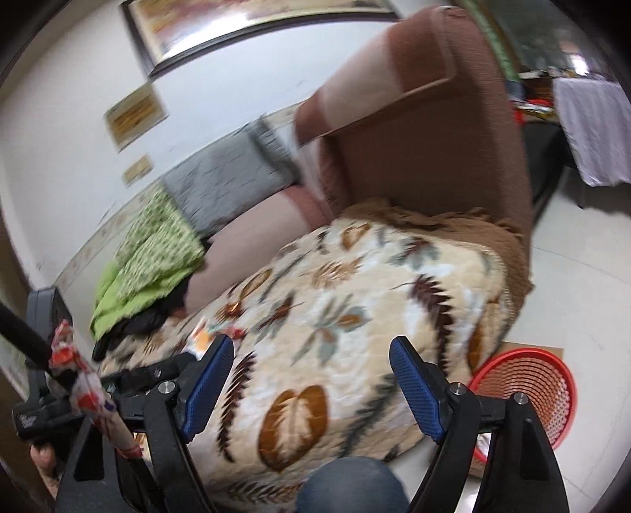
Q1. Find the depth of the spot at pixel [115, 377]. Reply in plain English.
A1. Somewhere near 103 mm.

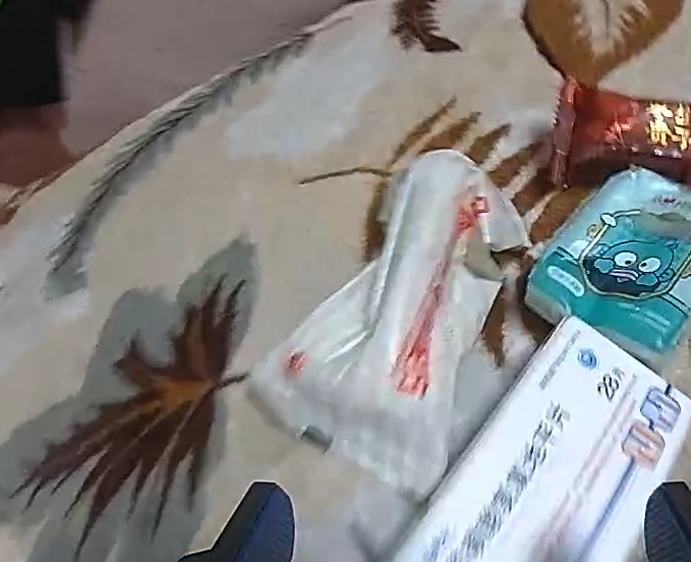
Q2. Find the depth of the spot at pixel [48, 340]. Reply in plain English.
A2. Somewhere near 275 mm.

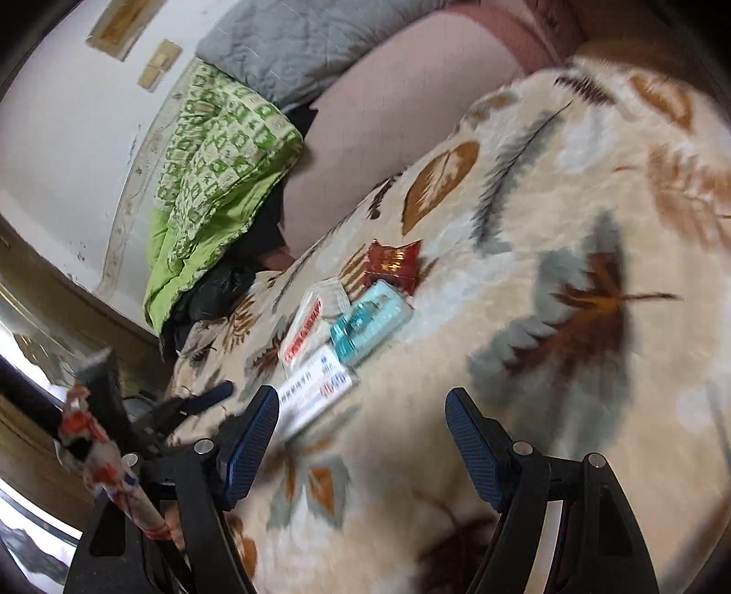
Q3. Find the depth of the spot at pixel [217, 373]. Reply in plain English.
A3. Somewhere near 530 mm.

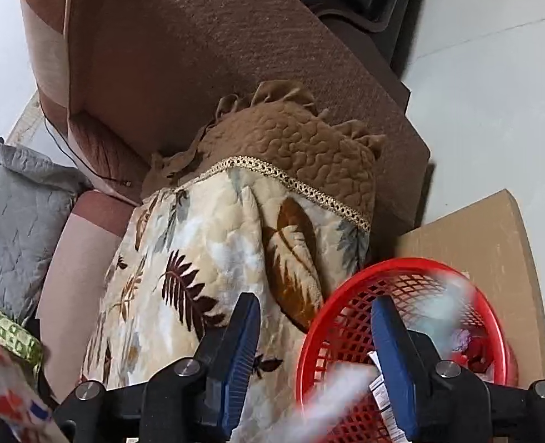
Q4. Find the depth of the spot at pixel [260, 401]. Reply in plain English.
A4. Somewhere near 365 mm.

